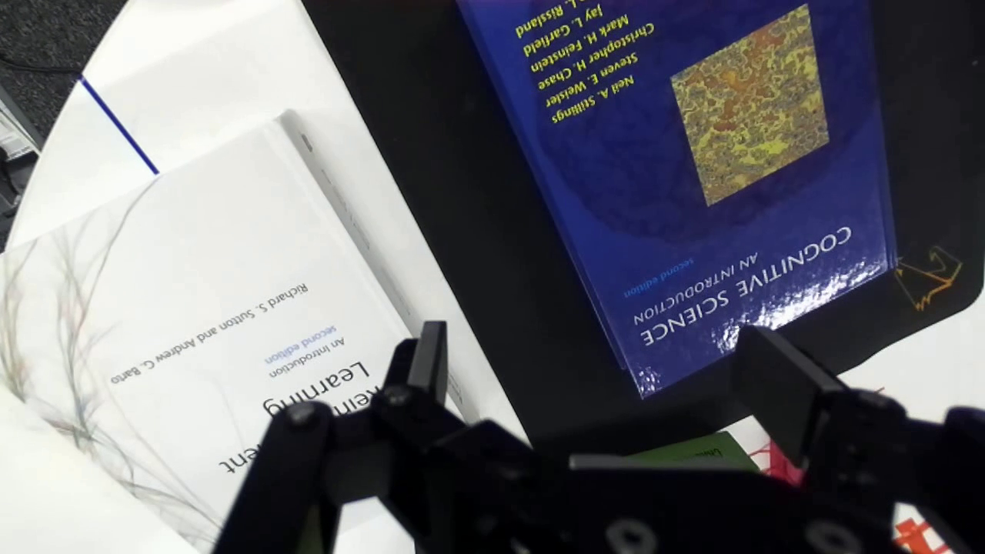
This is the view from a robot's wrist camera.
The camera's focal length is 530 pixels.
Question: Grasp planning: width of the mottled yellow-brown square near (754, 108) in centimeters? A rough figure will do.
Answer: 7 centimetres

Question: Compute the depth of the Cognitive Science book near (654, 181) in camera coordinates. Give it in centimeters. A rough figure will do.
Answer: 27 centimetres

